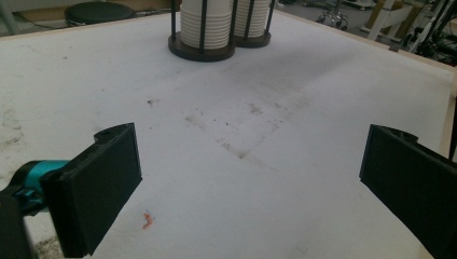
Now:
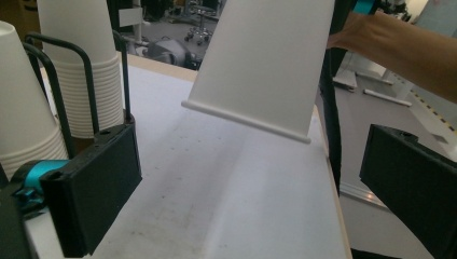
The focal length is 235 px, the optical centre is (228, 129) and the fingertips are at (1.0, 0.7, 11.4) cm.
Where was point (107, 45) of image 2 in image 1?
out of view
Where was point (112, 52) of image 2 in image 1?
out of view
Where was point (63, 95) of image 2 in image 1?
[237, 7]
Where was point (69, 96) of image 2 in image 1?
[240, 9]
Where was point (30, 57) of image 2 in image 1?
out of view
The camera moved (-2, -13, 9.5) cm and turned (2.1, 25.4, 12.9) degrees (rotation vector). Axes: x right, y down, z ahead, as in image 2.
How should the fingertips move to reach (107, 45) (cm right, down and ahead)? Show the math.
Match in image 1: out of view, so can't triangulate
Depth ≈ 25.6 cm
Right of the camera ≈ -13.4 cm
Down from the camera ≈ -9.2 cm
Offset = (right, down, depth) − fingertips = (-13.4, -9.2, 25.6) − (1.0, 0.7, 11.4) = (-14.4, -9.9, 14.2) cm
Is that point where the fingertips would close? no
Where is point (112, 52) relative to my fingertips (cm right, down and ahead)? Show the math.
Match in image 1: out of view, so can't triangulate
Depth ≈ 26.7 cm
Right of the camera ≈ -13.3 cm
Down from the camera ≈ -8.9 cm
Offset = (right, down, depth) − fingertips = (-13.3, -8.9, 26.7) − (1.0, 0.7, 11.4) = (-14.3, -9.6, 15.3) cm
Is that point where the fingertips would close? no
